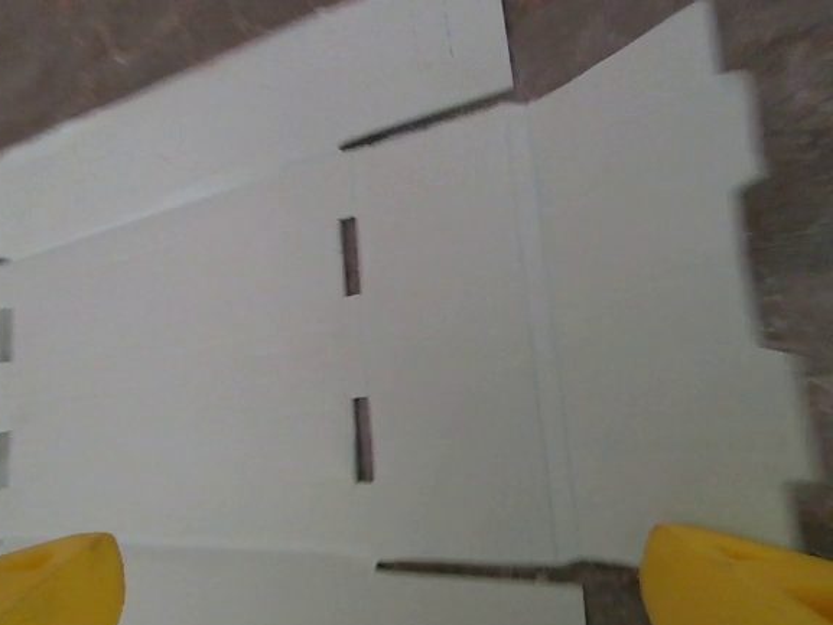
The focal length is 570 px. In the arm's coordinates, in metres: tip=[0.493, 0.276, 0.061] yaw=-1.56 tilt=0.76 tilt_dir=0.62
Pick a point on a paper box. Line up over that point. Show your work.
Paper box: at (342, 361)
Going straight down, the gripper lands at: (456, 522)
Gap right in the image ≈ -0.029 m
Gap up in the image ≈ 0.037 m
Image right, in the arm's axes = (cos(yaw), sin(yaw)) = (cos(-1.56), sin(-1.56)) = (0.011, -1.000)
Image up, in the arm's axes = (-sin(yaw), cos(yaw)) = (1.000, 0.011)
Move = gap right × image right + gap up × image up = -0.029 × (0.011, -1.000) + 0.037 × (1.000, 0.011) = (0.037, 0.029) m
New position = tip + move = (0.493, 0.276) + (0.037, 0.029) = (0.530, 0.305) m
Length of the move = √(0.037² + 0.029²) = 0.047 m
Lined up already (within 0.02 m)? 0.047 ≥ 0.02, so no
